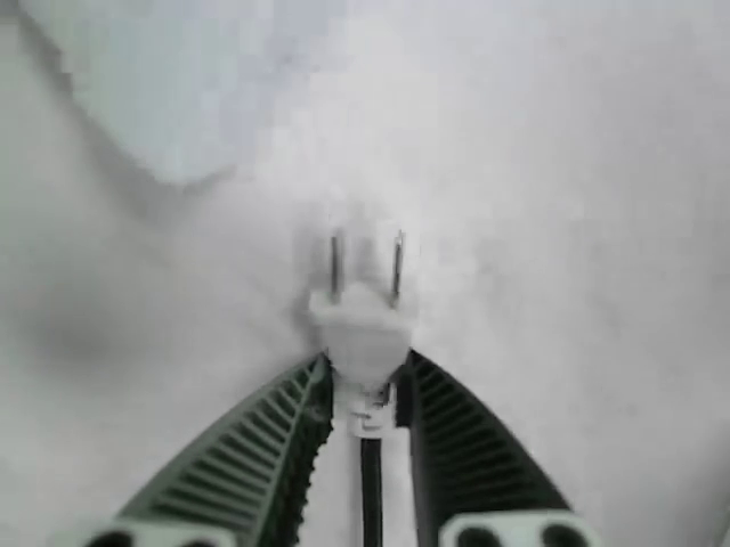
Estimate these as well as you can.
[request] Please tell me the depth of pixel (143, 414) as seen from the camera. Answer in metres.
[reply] about 0.126 metres
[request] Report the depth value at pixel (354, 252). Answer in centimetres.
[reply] about 11.1 centimetres
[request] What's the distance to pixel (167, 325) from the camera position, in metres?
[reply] about 0.115 metres
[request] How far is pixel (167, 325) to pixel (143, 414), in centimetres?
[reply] about 2.6 centimetres
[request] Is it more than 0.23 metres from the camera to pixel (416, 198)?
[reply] nope
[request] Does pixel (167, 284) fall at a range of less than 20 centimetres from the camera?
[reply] yep
